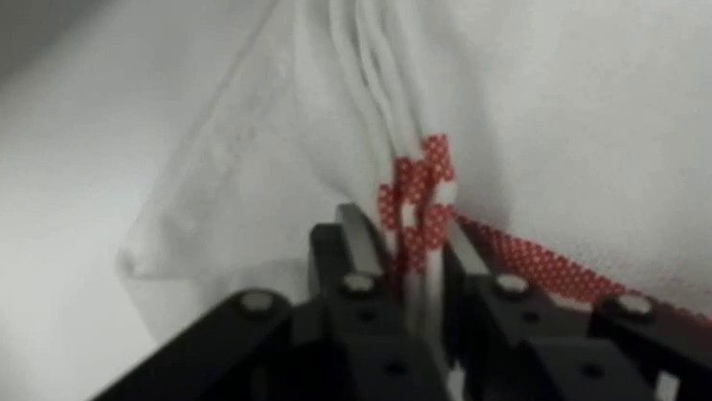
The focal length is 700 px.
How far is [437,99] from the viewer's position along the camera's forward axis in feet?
0.537

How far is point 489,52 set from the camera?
0.553 feet

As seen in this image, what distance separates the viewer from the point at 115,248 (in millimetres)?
178

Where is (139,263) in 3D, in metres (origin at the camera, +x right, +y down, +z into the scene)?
(-0.056, 0.017, 0.177)

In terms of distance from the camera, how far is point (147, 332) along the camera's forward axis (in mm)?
180

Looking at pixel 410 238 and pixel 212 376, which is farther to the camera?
pixel 410 238

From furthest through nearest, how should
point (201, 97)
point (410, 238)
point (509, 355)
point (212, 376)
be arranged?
1. point (201, 97)
2. point (410, 238)
3. point (509, 355)
4. point (212, 376)

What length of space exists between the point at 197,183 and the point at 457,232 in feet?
0.214

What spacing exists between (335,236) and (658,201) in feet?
0.248

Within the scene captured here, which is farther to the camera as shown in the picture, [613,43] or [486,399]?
[613,43]

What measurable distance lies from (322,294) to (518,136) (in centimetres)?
6.8

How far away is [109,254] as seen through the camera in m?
0.178

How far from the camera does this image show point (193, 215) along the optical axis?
175mm

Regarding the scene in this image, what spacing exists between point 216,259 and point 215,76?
0.154ft

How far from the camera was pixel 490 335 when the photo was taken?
0.131 m

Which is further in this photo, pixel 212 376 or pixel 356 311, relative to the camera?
pixel 356 311

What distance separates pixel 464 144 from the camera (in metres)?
0.168

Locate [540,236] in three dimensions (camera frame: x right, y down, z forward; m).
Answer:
(0.043, 0.008, 0.173)

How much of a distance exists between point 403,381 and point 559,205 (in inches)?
3.49

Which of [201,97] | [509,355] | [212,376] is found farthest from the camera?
[201,97]

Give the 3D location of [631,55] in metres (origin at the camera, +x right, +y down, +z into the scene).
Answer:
(0.063, -0.034, 0.172)

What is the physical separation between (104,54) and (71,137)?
23 mm

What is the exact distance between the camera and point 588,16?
17.1cm
